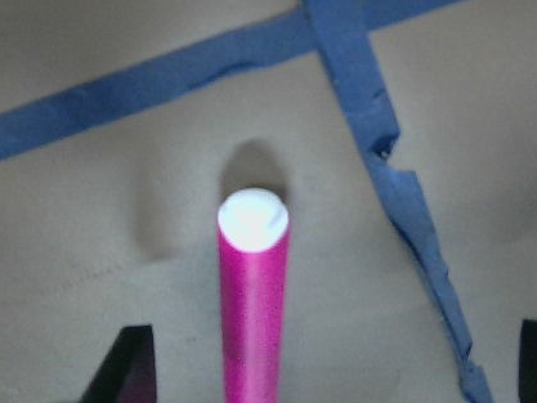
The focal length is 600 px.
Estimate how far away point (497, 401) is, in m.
0.199
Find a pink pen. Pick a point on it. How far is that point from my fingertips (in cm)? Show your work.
Where the fingertips would meet: at (335, 340), depth ≈ 16.0 cm
Pink pen: at (251, 308), depth ≈ 13.8 cm
Ahead = object depth − fingertip depth = 13.8 − 16.0 = -2.2 cm
Right of the fingertips ≈ -2.1 cm
Down from the fingertips ≈ -1.6 cm
Total distance = √(ahead² + right² + down²) = √((-2.2)² + (-2.1)² + (-1.6)²) = 3.4 cm
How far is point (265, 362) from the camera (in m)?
0.154
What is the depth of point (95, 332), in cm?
16.1
